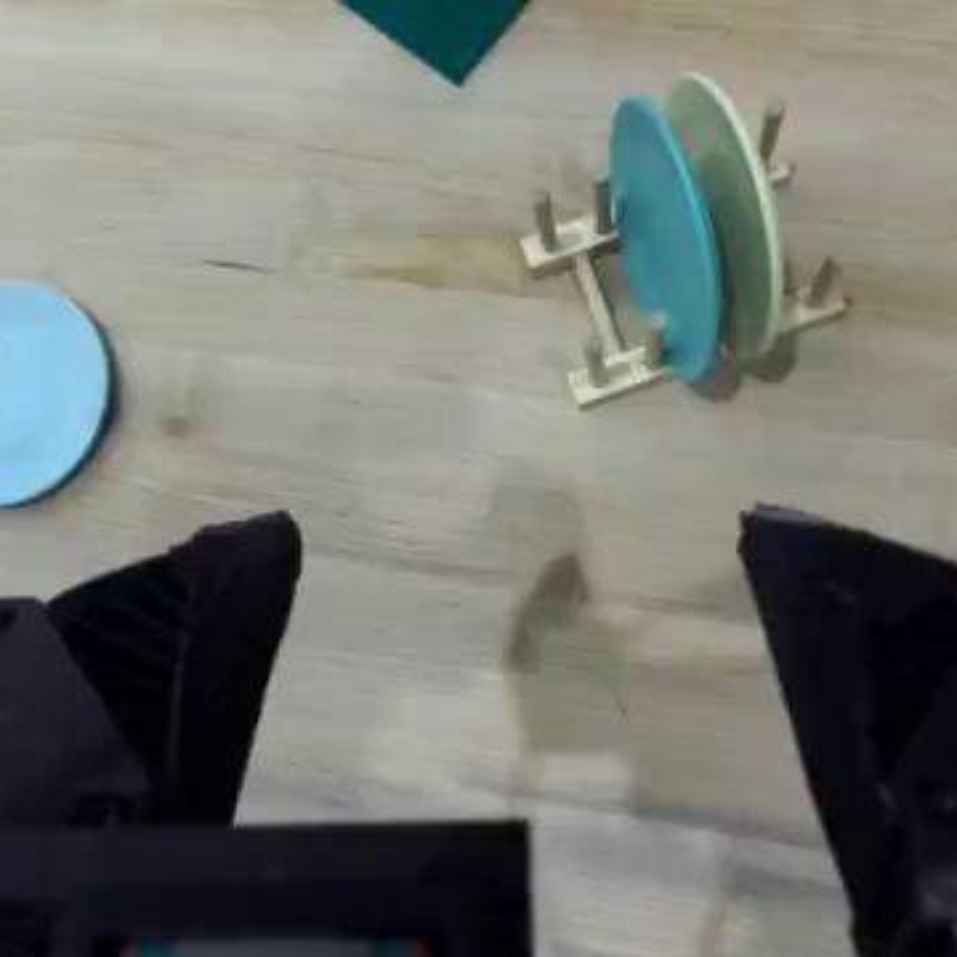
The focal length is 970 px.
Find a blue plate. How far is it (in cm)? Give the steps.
Pixel: (3, 386)
Edge pixels: (2, 283), (2, 503)
Span in the image = 503 - 283 = 220 px
Real span ≈ 11.3 cm
Depth = focal length × real span / span in the image = 970 × 11.3 / 220 = 49.8 cm
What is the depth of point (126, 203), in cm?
49.9
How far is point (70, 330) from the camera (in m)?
0.484
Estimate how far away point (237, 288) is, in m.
0.484
